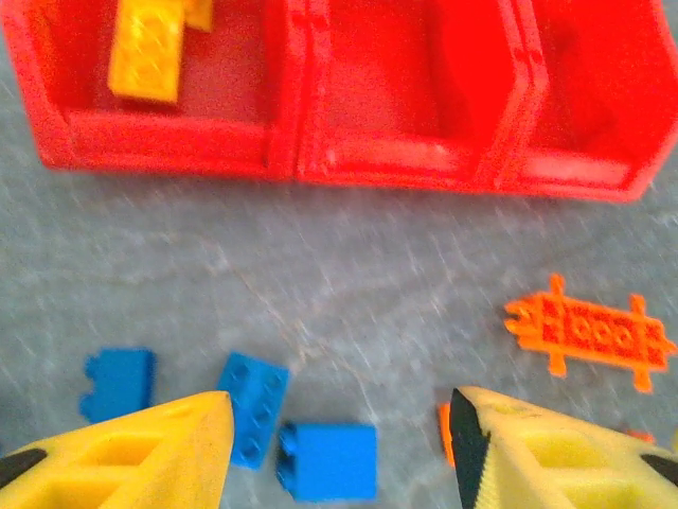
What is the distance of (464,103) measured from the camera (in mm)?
264

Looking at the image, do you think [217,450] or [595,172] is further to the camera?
[595,172]

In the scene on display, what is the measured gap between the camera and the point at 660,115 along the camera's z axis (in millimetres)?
266

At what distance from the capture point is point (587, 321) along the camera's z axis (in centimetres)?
26.0

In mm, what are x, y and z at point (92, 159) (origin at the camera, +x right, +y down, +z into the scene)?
(-115, -46, 197)

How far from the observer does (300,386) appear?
0.739ft

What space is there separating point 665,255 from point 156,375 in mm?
372

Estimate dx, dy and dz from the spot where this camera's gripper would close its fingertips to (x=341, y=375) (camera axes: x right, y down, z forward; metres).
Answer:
(0.003, 0.032, 0.139)

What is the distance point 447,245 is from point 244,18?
20.1 cm

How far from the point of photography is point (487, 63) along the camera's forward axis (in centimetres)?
24.3

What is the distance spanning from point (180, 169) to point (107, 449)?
0.164 m

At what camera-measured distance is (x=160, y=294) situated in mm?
219

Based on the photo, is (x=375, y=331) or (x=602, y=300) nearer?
(x=375, y=331)

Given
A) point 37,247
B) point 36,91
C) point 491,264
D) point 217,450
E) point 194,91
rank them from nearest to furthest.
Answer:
point 217,450 → point 36,91 → point 37,247 → point 194,91 → point 491,264

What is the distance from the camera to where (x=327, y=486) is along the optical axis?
0.612 ft

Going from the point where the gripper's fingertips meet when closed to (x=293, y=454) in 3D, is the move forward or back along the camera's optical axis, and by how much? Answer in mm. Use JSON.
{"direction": "forward", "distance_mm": 97}

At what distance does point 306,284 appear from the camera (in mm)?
241

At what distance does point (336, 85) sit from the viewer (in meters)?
0.278

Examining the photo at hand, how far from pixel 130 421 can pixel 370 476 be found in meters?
0.148

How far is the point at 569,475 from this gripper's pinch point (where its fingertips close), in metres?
0.048

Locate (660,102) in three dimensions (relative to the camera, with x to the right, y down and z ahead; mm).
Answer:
(211, -99, 267)

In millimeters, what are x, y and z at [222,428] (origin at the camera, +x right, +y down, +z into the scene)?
(-24, 37, 89)

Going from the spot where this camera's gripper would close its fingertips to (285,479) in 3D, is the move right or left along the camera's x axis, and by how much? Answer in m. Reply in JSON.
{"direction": "left", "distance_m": 0.023}

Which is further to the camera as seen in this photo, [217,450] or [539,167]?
[539,167]

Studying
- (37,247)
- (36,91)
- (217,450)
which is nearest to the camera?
(217,450)

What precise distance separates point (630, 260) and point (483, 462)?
12.28 inches

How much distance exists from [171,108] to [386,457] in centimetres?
23.2
